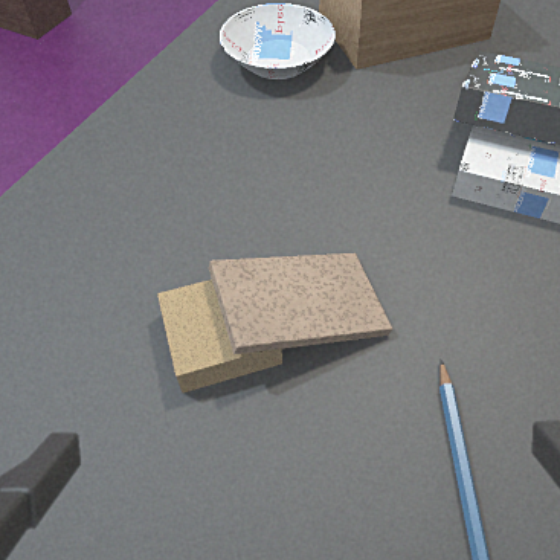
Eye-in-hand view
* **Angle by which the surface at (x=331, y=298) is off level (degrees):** 17
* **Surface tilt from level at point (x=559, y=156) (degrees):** 0
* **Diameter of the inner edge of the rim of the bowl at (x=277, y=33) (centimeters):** 10
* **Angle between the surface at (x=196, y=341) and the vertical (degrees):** 90
